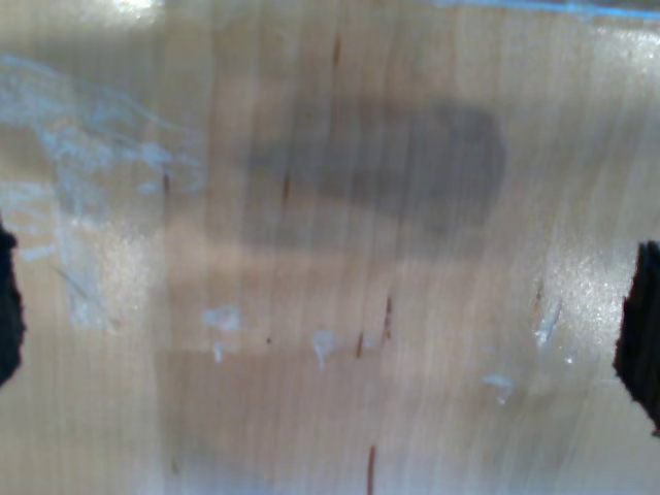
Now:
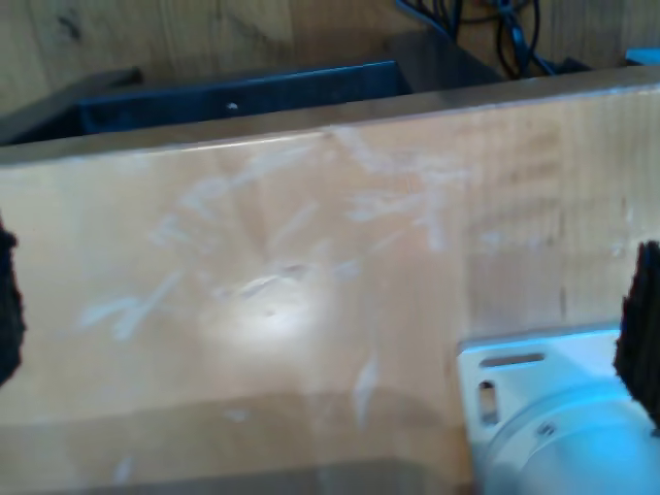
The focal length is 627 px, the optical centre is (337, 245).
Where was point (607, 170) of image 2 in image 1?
[515, 216]
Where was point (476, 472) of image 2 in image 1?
out of view
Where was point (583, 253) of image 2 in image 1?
[428, 385]
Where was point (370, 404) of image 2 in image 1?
out of view
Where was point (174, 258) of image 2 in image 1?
out of view
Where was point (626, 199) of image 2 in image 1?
[544, 290]
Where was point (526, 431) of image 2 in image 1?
out of view
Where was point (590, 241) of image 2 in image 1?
[447, 365]
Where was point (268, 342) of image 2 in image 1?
out of view
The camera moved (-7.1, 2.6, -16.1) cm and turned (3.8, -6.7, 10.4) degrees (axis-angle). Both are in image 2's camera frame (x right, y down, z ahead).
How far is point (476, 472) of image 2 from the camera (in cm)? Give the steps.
Match in image 1: out of view, so can't triangulate
Depth ≈ 32.6 cm
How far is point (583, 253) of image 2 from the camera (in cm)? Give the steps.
Match in image 1: (428, 385)
Lens distortion: small
Corrected for the turn = (428, 385) rotated by (-3.8, 6.7, -10.4) degrees = (535, 407)
Shift in y = 407 - 253 = 154 px
Pixels from centre = 407 - 245 = 162 px
Depth = (focal length * move down - pixels from centre * move ahead) / shift = (627 * 2.6 - 162 * (-16.1)) / 154 = (1630.2 - (-2608.2)) / 154 = 4238.4 / 154 = 27.5 cm
